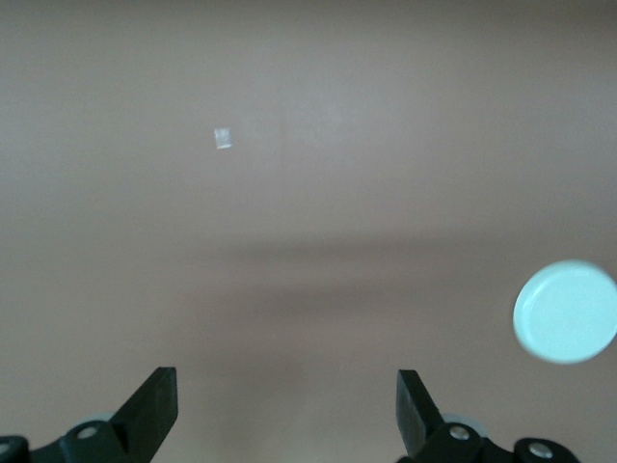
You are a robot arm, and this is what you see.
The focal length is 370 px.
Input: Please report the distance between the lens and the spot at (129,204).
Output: Approximately 62.0 centimetres.
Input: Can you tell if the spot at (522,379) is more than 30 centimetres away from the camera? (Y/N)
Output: Y
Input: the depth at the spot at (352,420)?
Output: It's 68.5 centimetres away.
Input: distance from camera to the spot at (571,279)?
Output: Its depth is about 62.7 centimetres.
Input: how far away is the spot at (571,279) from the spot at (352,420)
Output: About 45.5 centimetres, straight-line.
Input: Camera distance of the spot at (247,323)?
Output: About 65.4 centimetres from the camera.
